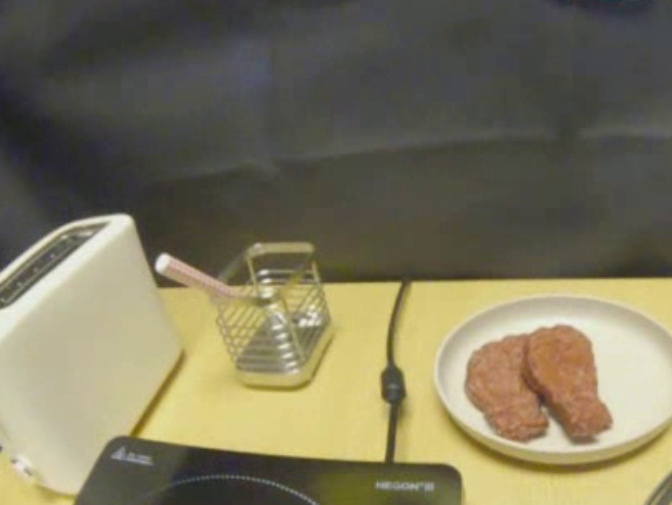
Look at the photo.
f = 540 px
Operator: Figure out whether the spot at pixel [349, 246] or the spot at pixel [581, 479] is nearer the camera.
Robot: the spot at pixel [581, 479]
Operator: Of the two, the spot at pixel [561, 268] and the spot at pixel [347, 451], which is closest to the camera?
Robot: the spot at pixel [347, 451]
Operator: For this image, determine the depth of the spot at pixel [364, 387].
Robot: 49.4 cm
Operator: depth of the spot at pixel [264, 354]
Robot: 53.5 cm
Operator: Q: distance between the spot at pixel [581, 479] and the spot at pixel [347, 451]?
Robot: 19.4 cm
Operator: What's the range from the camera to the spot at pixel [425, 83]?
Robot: 55.0 cm
